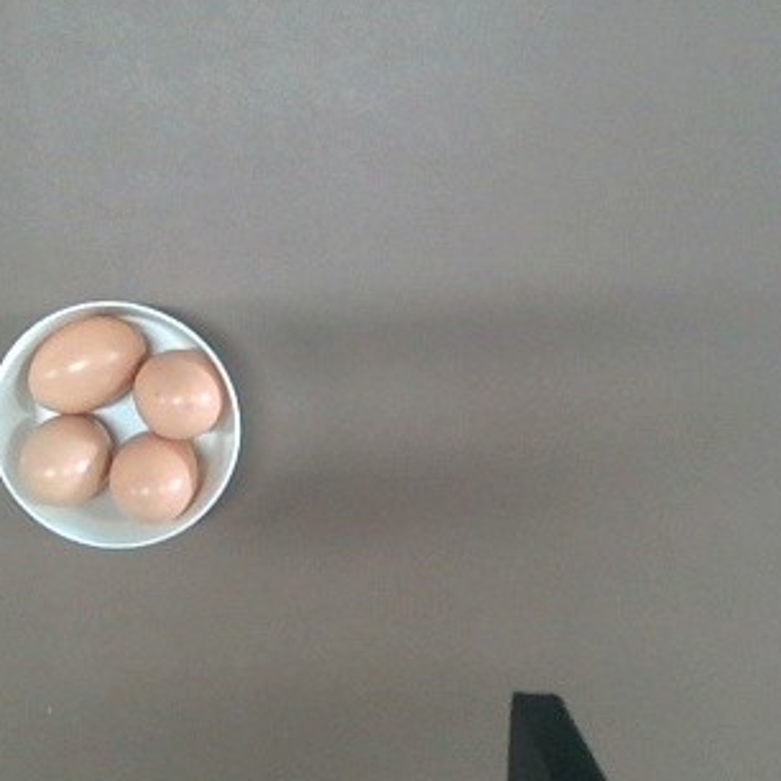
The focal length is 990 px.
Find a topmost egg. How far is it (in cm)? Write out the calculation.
Position in the image: (88, 363)
Endpoints: (31, 392), (140, 338)
Apparent span = √((140 - 31)² + (392 - 338)²) = 122 px
Real span ≈ 5.8 cm
Depth = focal length · real span / apparent span = 990 · 5.8 / 122 = 47.1 cm
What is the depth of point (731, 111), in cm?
47.6
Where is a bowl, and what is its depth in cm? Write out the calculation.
Position in the image: (93, 524)
Endpoints: (114, 302), (114, 547)
Apparent span = 547 - 302 = 245 px
Real span ≈ 11.8 cm
Depth = focal length · real span / apparent span = 990 · 11.8 / 245 = 47.7 cm
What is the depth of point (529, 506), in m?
0.51
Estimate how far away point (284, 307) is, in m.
0.50
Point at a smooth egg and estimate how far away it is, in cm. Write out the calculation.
Position in the image: (154, 468)
Endpoints: (111, 477), (197, 477)
Apparent span = 197 - 111 = 86 px
Real span ≈ 4.1 cm
Depth = focal length · real span / apparent span = 990 · 4.1 / 86 = 47.2 cm
